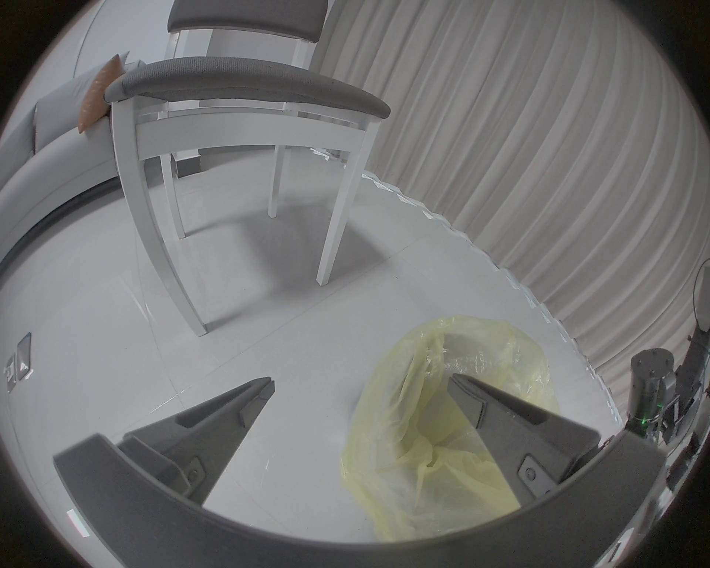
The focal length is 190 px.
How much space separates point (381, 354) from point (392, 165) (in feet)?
4.466

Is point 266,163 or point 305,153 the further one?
point 305,153

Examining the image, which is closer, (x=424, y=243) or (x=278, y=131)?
(x=278, y=131)

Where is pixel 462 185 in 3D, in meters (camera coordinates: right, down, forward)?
(0.711, -0.655, 1.078)

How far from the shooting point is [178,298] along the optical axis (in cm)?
25.1

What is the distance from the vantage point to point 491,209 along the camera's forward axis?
100.3 cm

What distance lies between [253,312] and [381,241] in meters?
0.584

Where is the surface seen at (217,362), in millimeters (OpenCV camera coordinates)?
(-279, 158, 320)

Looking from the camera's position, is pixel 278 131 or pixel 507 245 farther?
pixel 507 245

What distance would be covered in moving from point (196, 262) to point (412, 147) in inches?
57.09

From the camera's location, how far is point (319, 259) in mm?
613

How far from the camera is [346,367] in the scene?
0.409m

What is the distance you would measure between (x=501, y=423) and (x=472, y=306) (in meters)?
0.796

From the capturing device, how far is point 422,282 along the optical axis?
0.703 meters

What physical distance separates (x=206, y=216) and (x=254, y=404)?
2.564 feet

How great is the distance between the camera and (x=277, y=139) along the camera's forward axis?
0.194 m

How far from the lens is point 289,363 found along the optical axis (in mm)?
375

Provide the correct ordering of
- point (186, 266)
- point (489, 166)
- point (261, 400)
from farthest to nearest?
point (489, 166) > point (186, 266) > point (261, 400)

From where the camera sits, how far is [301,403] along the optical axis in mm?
329

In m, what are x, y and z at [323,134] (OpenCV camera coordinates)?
(-0.045, -0.213, 0.227)

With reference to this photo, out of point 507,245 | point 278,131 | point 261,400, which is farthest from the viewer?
point 507,245

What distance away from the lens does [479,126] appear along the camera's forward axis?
80.7cm

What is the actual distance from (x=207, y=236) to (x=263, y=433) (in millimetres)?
587
